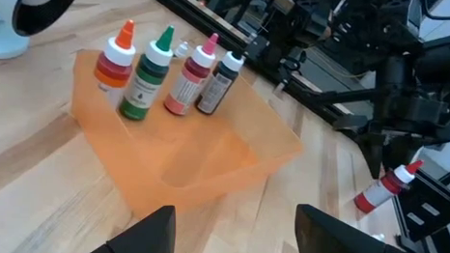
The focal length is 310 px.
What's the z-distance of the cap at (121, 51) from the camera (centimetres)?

The camera is 29.6 cm from the cap at (121, 51).

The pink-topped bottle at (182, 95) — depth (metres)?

Roughly 0.419 m.

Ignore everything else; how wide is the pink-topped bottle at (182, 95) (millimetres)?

Roughly 32 mm.

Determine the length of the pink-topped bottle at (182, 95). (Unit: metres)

It measures roughly 0.118 m.

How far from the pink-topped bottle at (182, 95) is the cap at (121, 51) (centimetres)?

Estimated: 13.3 cm.

